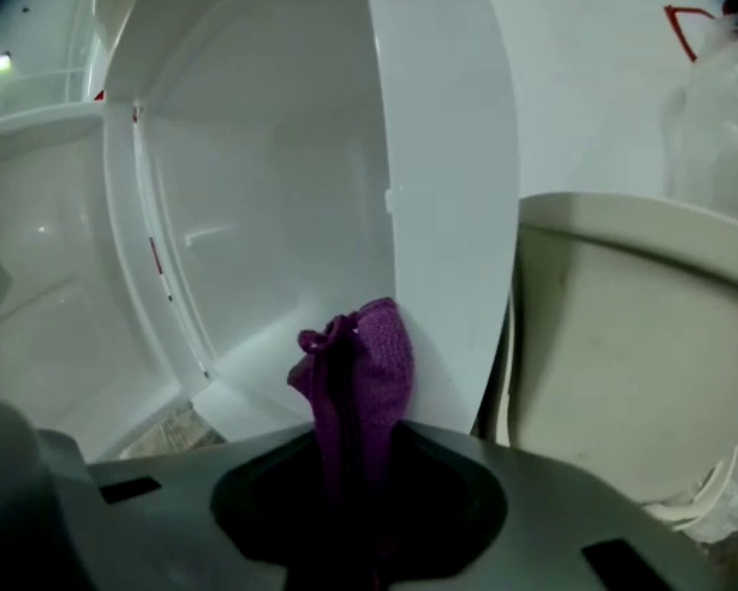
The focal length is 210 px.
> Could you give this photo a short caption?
A gripper holds a purple cloth against the inside of a glossy white compartment.
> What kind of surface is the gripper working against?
A smooth, glossy white interior
> Could you estimate how far point x=420, y=328 is from the camera (inches)?
The camera is 3.3 in from point x=420, y=328.
> Could you estimate how far the crumpled purple knitted cloth near x=364, y=361 is from the camera (inches)?
It's 3.3 in away.
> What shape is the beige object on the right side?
It is broad and flat-faced with a curved, rounded rim along the top.
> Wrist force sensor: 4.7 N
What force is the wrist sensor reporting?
4.7 N
